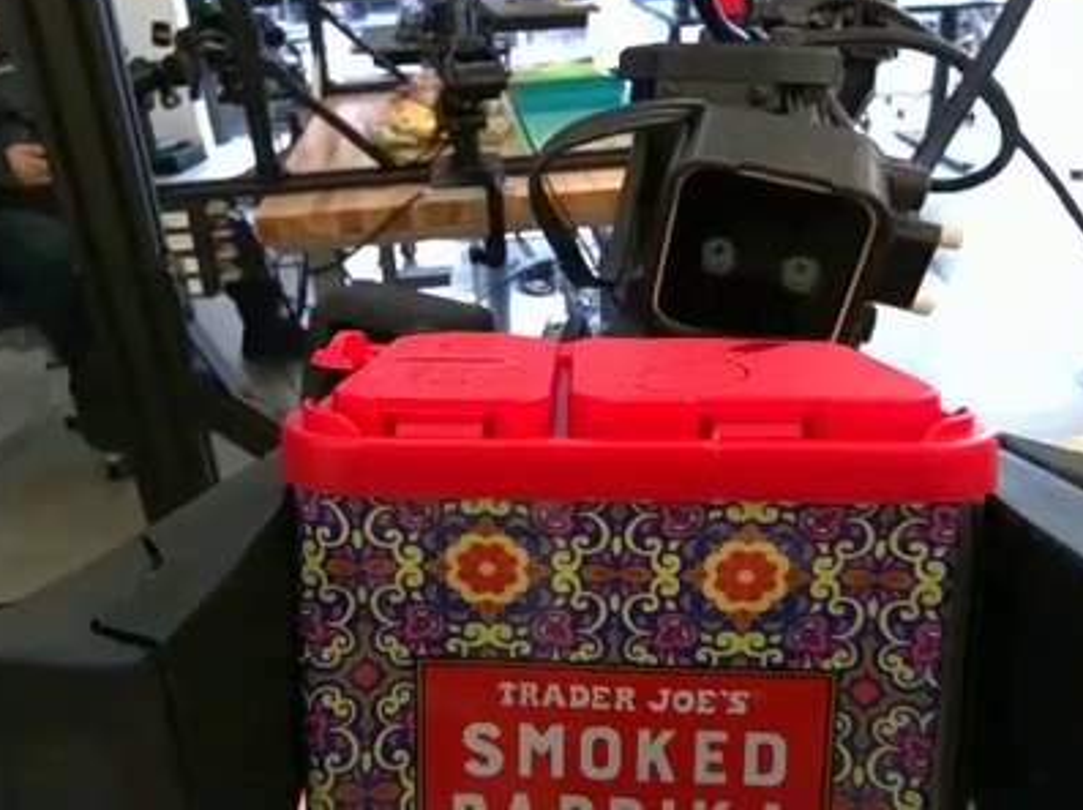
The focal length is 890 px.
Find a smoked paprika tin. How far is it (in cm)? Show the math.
Position in the image: (636, 527)
Endpoints: (301, 571), (964, 571)
Size in the image = 964 - 301 = 663 px
Physical size ≈ 5.7 cm
Distance = focal length · physical size / size in the image = 890 · 5.7 / 663 = 7.7 cm
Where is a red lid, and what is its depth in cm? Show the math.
Position in the image: (473, 415)
Endpoints: (296, 414), (972, 421)
Size in the image = √((972 - 296)² + (421 - 414)²) = 676 px
Physical size ≈ 6.1 cm
Distance = focal length · physical size / size in the image = 890 · 6.1 / 676 = 8.0 cm
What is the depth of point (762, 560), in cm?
7.5
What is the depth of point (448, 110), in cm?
152.2
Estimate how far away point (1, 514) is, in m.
2.12
